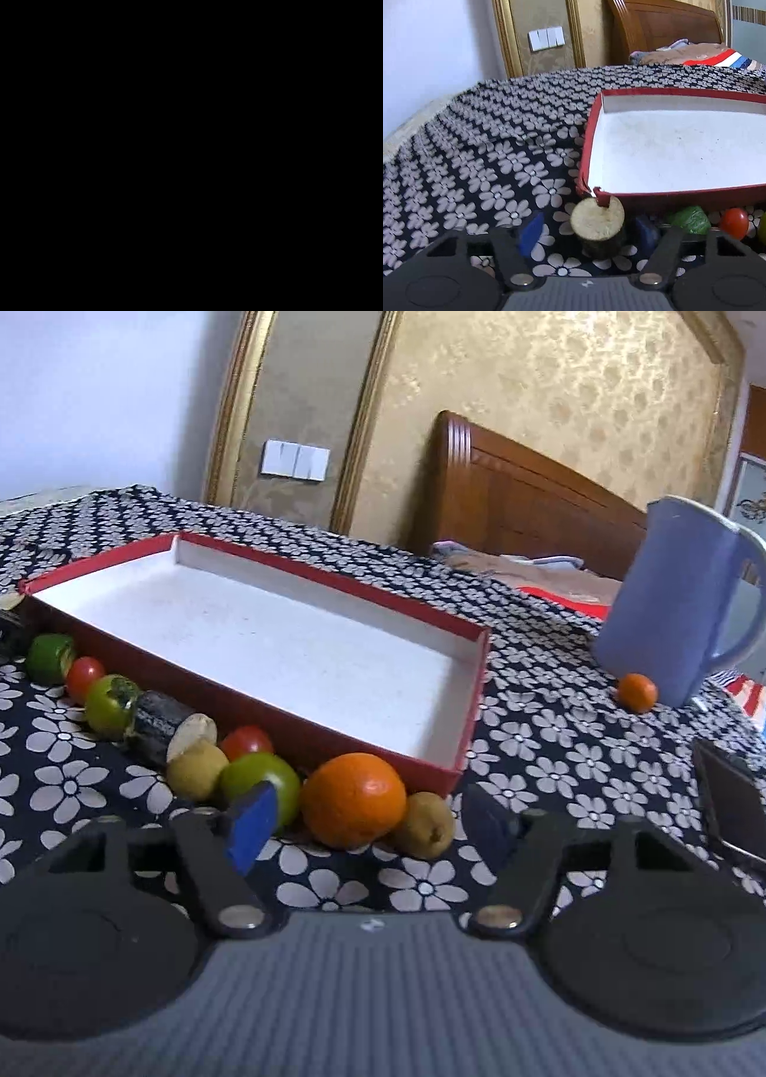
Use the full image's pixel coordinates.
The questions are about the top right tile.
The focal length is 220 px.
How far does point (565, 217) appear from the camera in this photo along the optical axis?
0.176 m

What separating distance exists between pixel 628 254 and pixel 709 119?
233 mm

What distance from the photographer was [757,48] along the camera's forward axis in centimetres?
209.3

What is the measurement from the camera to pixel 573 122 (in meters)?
0.308

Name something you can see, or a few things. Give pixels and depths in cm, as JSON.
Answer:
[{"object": "cut stub", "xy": [597, 225], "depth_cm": 13.0}]

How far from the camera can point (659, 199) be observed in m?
0.141

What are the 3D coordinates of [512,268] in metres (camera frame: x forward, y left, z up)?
(0.065, 0.021, -0.038)

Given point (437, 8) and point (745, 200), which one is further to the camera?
point (437, 8)

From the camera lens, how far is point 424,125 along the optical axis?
0.455 metres

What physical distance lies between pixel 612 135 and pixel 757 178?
17.6 cm

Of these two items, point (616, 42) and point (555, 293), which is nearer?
point (555, 293)

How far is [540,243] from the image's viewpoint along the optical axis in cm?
15.5

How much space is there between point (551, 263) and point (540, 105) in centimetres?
31.4

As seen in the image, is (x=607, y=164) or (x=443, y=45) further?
(x=443, y=45)

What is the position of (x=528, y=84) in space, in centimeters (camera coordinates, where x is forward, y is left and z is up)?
(53.1, 11.8, 18.0)

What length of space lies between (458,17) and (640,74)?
779 mm

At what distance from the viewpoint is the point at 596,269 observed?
0.430ft

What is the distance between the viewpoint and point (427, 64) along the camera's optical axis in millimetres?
686
